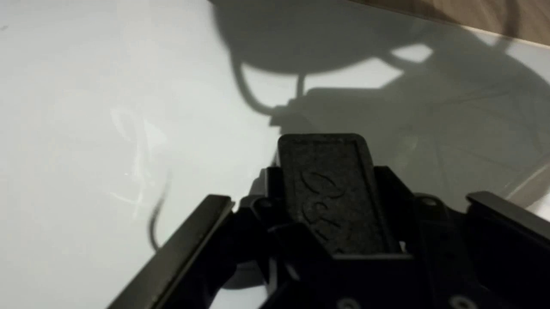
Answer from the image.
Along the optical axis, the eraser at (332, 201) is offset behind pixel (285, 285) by 0.066 m.
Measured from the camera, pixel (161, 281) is 0.083 m away.
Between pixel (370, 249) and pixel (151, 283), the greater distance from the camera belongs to pixel (370, 249).
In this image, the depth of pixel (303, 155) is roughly 0.168 m.
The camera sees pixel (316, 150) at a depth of 0.171 m.
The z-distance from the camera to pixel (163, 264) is 0.089 m.
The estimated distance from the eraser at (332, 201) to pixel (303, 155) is 0.030 m.
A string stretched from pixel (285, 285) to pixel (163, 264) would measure 0.035 m.
